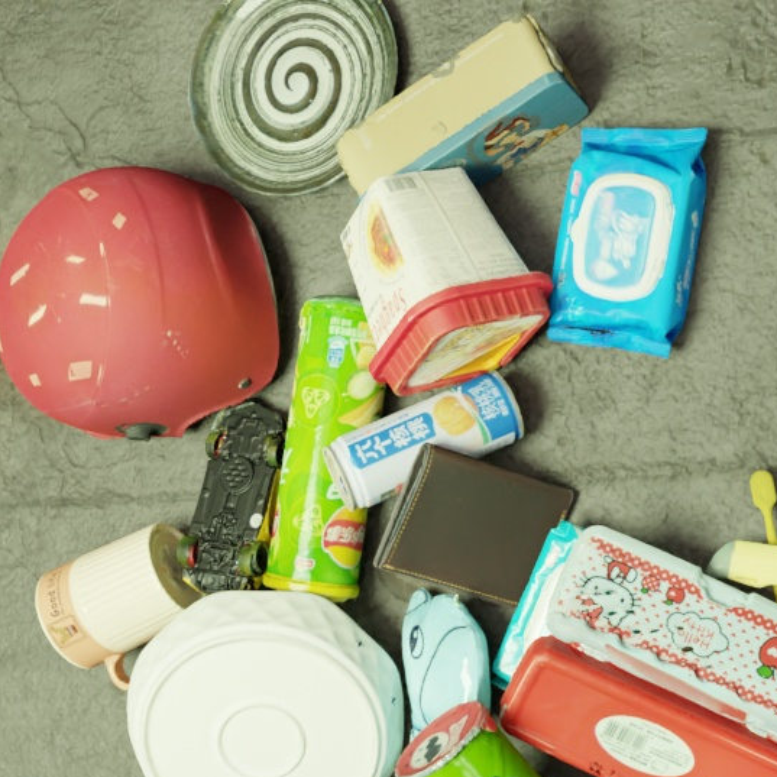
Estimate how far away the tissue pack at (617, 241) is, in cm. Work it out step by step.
Edge pixels: (645, 128), (613, 348)
True size across the line of sight ≈ 15.3 cm
Size in pixels = √((645 - 613)² + (348 - 128)²) = 222 px
Focal length ≈ 1330 px
Distance from the camera = focal length × true size / size in pixels = 1330 × 15.3 / 222 = 91.7 cm
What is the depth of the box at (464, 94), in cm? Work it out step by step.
Edge pixels: (355, 192), (560, 57)
True size across the line of sight ≈ 17.4 cm
Size in pixels = √((560 - 355)² + (192 - 57)²) = 245 px
Distance from the camera = focal length × true size / size in pixels = 1330 × 17.4 / 245 = 94.5 cm
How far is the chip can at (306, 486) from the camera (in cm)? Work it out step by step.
Edge pixels: (351, 297), (308, 593)
True size across the line of sight ≈ 22.1 cm
Size in pixels = √((351 - 308)² + (593 - 297)²) = 299 px
Distance from the camera = focal length × true size / size in pixels = 1330 × 22.1 / 299 = 98.3 cm
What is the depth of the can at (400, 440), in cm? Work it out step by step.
Edge pixels: (333, 481), (517, 400)
True size across the line of sight ≈ 14.0 cm
Size in pixels = √((517 - 333)² + (481 - 400)²) = 201 px
Distance from the camera = focal length × true size / size in pixels = 1330 × 14.0 / 201 = 92.6 cm
